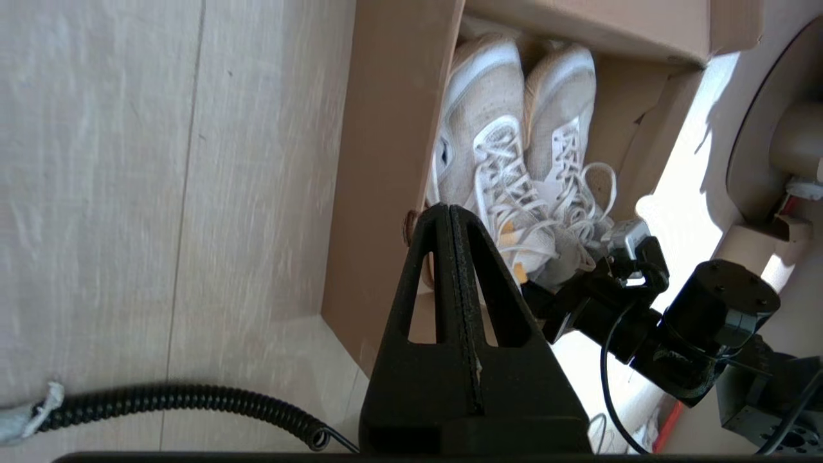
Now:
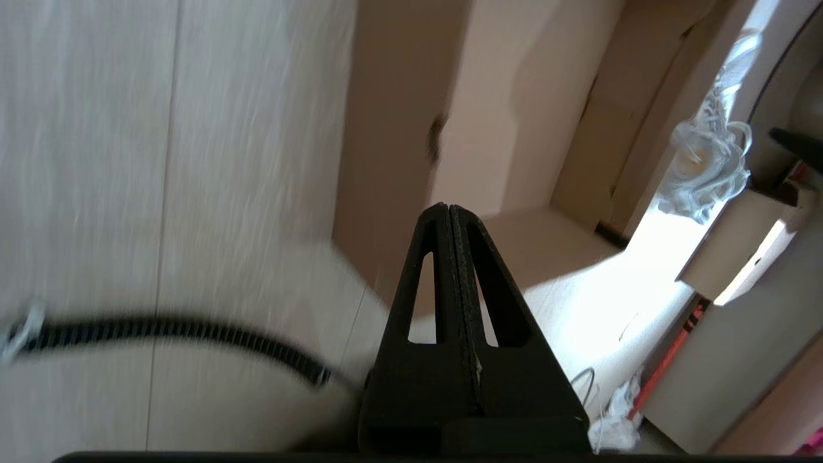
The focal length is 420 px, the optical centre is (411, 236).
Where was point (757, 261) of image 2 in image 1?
hidden
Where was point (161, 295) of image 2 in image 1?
[171, 365]
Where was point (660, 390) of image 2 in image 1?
[678, 432]
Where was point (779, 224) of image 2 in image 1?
[775, 258]
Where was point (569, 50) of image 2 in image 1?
hidden
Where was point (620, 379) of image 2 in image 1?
[635, 423]
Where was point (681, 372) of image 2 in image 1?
[698, 412]
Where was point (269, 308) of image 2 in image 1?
[272, 371]
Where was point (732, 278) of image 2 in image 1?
hidden
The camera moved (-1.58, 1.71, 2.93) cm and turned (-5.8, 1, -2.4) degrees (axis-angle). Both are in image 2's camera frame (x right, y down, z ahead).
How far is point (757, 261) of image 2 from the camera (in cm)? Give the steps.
Match in image 1: hidden, so can't triangulate
Depth ≈ 98.2 cm
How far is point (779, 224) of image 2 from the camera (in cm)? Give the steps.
Match in image 1: (775, 258)
Lens distortion: small
Without the rotation = (775, 258) rotated by (5.8, -1, 2.4) degrees = (761, 230)
Shift in x = 761 − 779 = -18 px
Pixels from centre = 761 − 411 = 350 px
Depth = (focal length × move right − pixels from centre × move ahead) ÷ shift = (420 × (-1.58) − 350 × 2.93) ÷ (-18) = (-663.6 − 1025.5) ÷ (-18) = -1689.1 ÷ (-18) = 93.8 cm
